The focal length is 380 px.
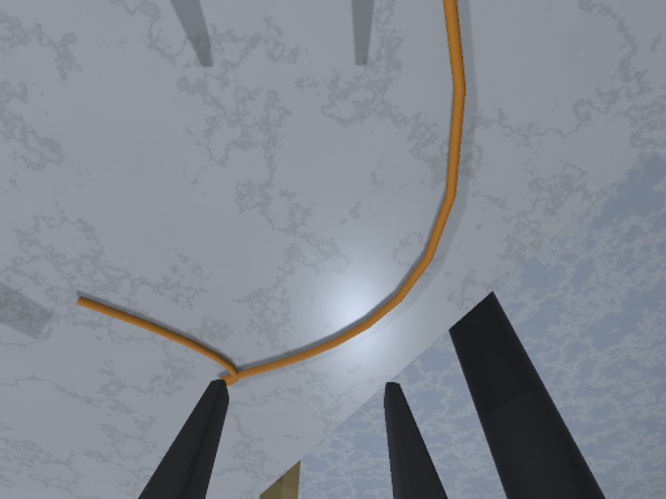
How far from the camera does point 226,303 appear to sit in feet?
0.794

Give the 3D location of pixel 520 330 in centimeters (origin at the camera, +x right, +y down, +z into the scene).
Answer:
(54.1, 23.4, 110.6)

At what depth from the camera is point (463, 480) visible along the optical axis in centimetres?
157.9

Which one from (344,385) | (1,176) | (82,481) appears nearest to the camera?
(1,176)

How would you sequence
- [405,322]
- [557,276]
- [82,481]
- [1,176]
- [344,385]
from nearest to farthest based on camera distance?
[1,176]
[405,322]
[344,385]
[82,481]
[557,276]

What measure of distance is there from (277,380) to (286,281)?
9.3cm

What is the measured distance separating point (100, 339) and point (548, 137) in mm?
294

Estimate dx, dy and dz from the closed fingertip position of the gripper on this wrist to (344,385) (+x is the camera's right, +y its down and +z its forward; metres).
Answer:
(0.018, 0.050, 0.146)

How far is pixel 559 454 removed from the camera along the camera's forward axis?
0.390 m

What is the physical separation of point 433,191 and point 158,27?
14.5 centimetres

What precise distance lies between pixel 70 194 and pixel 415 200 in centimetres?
18.0

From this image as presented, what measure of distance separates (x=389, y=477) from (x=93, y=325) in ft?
5.344

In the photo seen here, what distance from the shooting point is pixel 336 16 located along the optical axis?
0.514ft

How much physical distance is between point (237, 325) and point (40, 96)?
159mm

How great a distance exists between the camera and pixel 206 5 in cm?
15.5

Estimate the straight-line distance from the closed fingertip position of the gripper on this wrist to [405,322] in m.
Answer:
0.125

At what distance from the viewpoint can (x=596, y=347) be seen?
3.758 ft

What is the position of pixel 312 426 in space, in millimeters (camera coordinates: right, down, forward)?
(-17, 146, 316)

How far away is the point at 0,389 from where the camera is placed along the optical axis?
28.9 cm

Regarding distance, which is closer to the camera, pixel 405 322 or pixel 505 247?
pixel 505 247

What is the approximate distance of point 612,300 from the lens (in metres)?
1.044

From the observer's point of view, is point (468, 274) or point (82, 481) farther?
point (82, 481)

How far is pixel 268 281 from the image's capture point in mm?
232

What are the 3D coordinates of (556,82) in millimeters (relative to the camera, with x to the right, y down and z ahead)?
(99, -74, 171)

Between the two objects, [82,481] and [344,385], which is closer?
[344,385]

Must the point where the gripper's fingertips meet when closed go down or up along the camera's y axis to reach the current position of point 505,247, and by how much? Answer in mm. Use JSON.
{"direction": "up", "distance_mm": 53}

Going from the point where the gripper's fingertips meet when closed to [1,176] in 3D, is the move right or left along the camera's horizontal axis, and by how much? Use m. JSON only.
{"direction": "left", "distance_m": 0.158}
